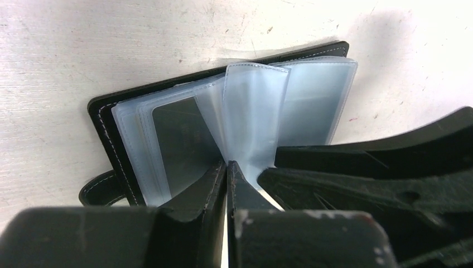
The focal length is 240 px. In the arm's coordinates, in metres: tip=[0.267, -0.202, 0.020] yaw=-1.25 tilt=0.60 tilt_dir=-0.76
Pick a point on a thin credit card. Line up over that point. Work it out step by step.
Thin credit card: at (191, 153)
Where the gripper would land: (216, 152)
Offset right in the picture ~ -0.018 m
Offset up in the picture ~ 0.008 m
Picture right, in the arm's axes = (cos(yaw), sin(yaw)) = (cos(-1.25), sin(-1.25)) = (0.315, -0.949)
Picture up, in the arm's axes = (-sin(yaw), cos(yaw)) = (0.949, 0.315)
Move = offset right * picture right + offset up * picture up = -0.018 * (0.315, -0.949) + 0.008 * (0.949, 0.315) = (0.002, 0.020) m
Target = tip + move = (0.267, -0.202) + (0.002, 0.020) = (0.269, -0.182) m
Length of the move = sqrt(0.002**2 + 0.020**2) = 0.02010 m
Lined up already (within 0.02 m)? 0.02010 >= 0.02, so no
